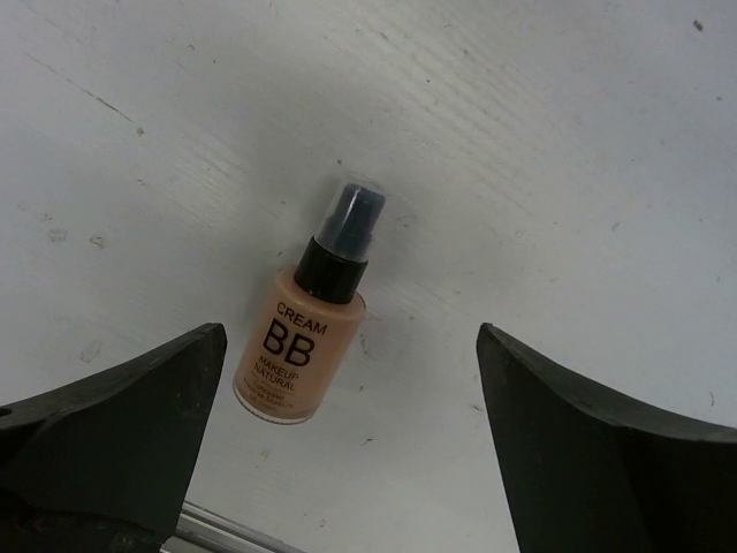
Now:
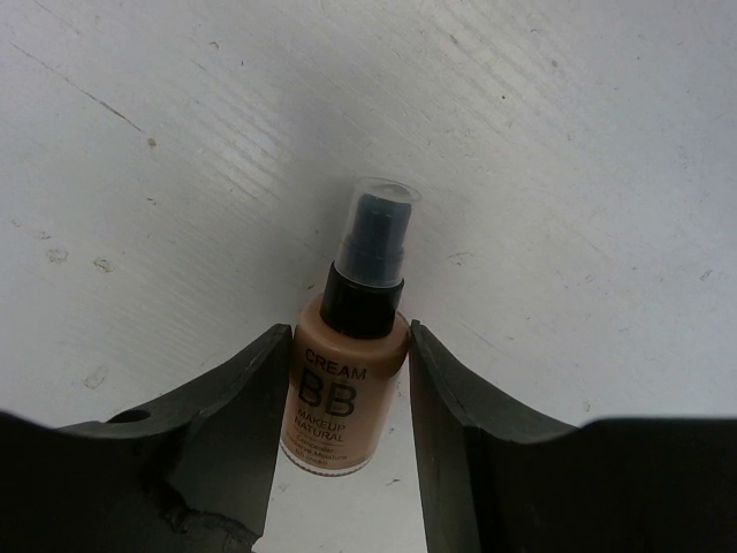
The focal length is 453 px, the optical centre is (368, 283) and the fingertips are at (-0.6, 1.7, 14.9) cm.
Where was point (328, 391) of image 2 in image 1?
[291, 340]
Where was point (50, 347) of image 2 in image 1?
[49, 323]
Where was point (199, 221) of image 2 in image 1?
[182, 198]
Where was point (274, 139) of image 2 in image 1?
[243, 124]
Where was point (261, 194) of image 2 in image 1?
[234, 171]
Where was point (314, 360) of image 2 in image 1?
[284, 312]
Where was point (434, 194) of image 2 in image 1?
[381, 165]
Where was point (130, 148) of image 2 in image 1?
[122, 136]
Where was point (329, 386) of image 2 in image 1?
[293, 336]
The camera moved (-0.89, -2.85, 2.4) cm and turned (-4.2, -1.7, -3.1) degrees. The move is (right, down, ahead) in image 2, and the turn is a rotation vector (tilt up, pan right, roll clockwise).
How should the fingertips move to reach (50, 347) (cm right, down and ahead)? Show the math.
In image 1: (49, 323)
Lens distortion: small
With the camera's turn undone = (49, 323) rotated by (4.2, 1.7, 3.1) degrees = (69, 273)
Parallax in y = 273 - 347 = -74 px
Pixels from centre = 273 - 283 = -10 px
Depth = (focal length · move down - pixels from centre · move ahead) / parallax = (453 · (-2.85) - (-10) · 2.4) / (-74) = (-1291.05 - (-24)) / (-74) = -1267.05 / (-74) = 17.1 cm
Right of the camera ≈ -12.2 cm
Down from the camera ≈ 2.5 cm
Offset = (right, down, depth) - fingertips = (-12.2, 2.5, 17.1) - (-0.6, 1.7, 14.9) = (-11.6, 0.8, 2.2) cm
Is that point where the fingertips would close? no
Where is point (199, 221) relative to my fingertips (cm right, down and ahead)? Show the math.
In image 1: (182, 198)
Lens distortion: small
With the camera's turn undone = (182, 198) rotated by (4.2, 1.7, 3.1) degrees = (200, 155)
Parallax in y = 155 - 221 = -66 px
Pixels from centre = 155 - 283 = -128 px
Depth = (focal length · move down - pixels from centre · move ahead) / parallax = (453 · (-2.85) - (-128) · 2.4) / (-66) = (-1291.05 - (-307.2)) / (-66) = -983.85 / (-66) = 14.9 cm
Right of the camera = (x - centre x) · depth / focal length = (199 - 368) · 14.9 / 453 = -5.6 cm
Down from the camera = (y - centre y) · depth / focal length = (221 - 283) · 14.9 / 453 = -2.0 cm
Offset = (right, down, depth) - fingertips = (-5.6, -2.0, 14.9) - (-0.6, 1.7, 14.9) = (-5.0, -3.7, 0.0) cm
Is that point where the fingertips would close? no
